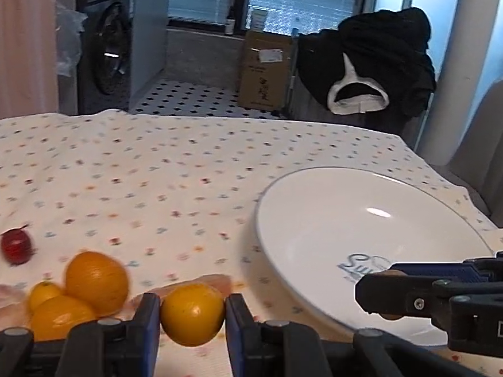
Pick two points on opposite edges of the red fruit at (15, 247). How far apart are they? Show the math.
True size ≈ 2.6 cm
Opposite edges: (10, 229), (21, 264)
Apparent size = √((21 − 10)² + (264 − 229)²) = 37 px
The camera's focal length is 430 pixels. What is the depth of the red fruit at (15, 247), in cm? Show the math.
Depth = focal length × true size / apparent size = 430 × 2.6 / 37 = 30.2 cm
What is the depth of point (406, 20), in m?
1.12
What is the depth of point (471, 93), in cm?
108.9
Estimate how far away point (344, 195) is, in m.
0.37
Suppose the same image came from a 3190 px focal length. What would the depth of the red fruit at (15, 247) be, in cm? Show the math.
Depth = focal length × true size / apparent size = 3190 × 2.6 / 37 = 224.2 cm
